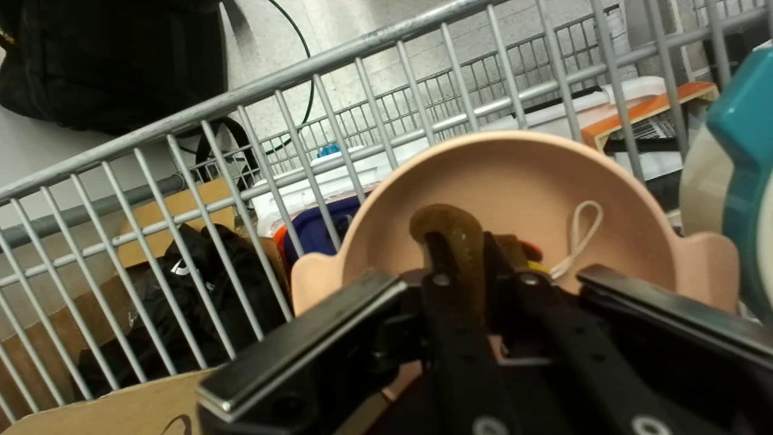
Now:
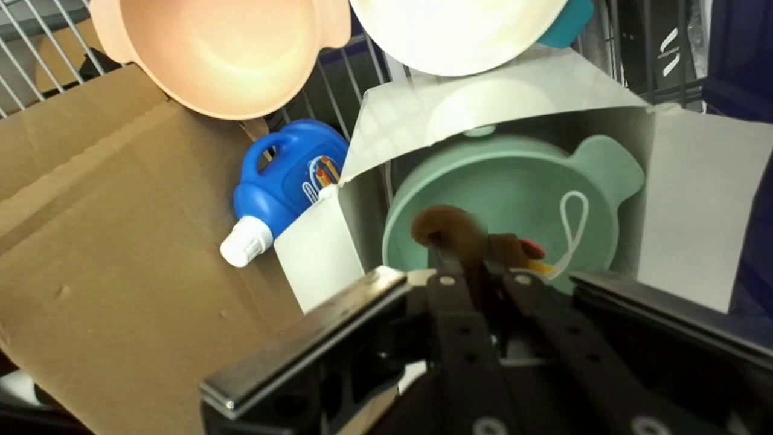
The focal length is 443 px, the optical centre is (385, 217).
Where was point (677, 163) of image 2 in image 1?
out of view
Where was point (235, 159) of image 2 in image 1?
out of view
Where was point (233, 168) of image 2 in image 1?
out of view
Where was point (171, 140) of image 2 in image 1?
out of view
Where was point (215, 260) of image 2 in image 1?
out of view
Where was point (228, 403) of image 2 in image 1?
on the gripper
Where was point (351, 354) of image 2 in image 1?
on the gripper
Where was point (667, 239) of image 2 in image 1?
out of view
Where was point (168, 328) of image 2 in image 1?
out of view
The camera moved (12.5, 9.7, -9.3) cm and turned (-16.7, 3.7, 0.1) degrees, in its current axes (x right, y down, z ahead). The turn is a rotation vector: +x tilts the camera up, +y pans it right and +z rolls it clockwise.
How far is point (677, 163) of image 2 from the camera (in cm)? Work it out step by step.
Same point in image 1: out of view, so can't triangulate
Depth ≈ 18.9 cm
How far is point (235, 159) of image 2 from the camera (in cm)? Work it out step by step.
Same point in image 1: out of view, so can't triangulate
Depth ≈ 31.5 cm
